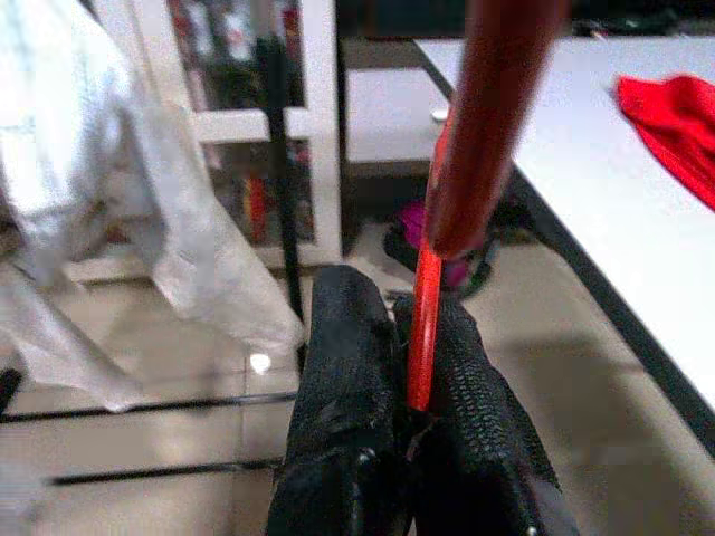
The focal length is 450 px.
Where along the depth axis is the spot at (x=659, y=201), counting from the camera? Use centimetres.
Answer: 30.7 centimetres
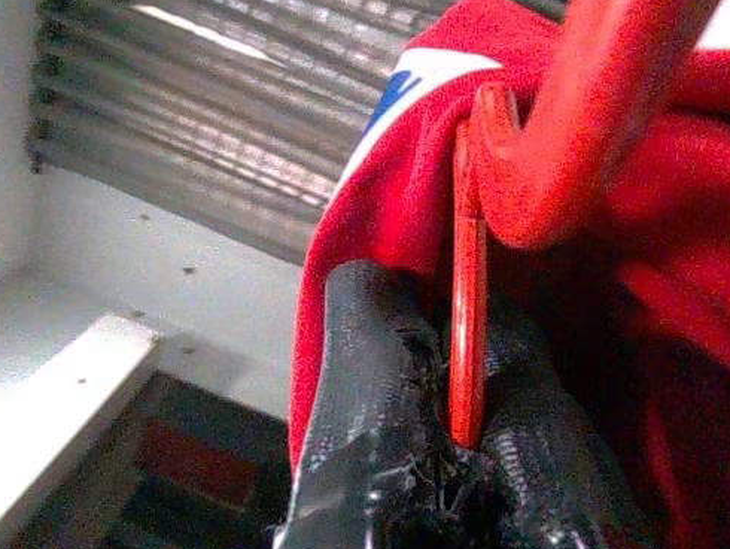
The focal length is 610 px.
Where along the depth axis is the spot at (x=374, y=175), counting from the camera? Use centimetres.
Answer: 9.6 centimetres
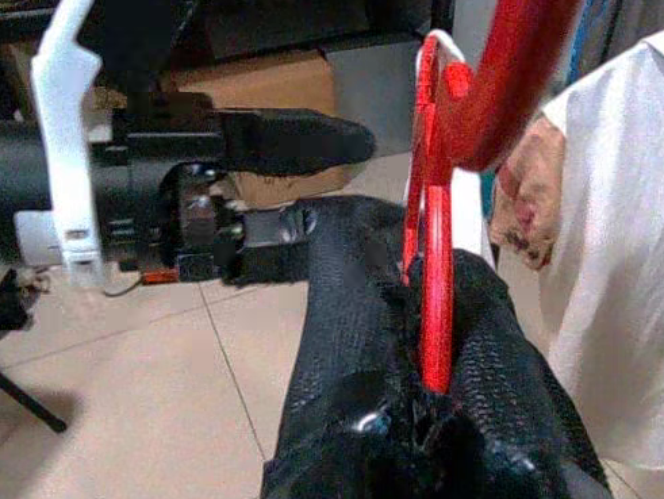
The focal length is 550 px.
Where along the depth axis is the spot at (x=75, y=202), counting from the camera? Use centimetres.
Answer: 15.5 centimetres
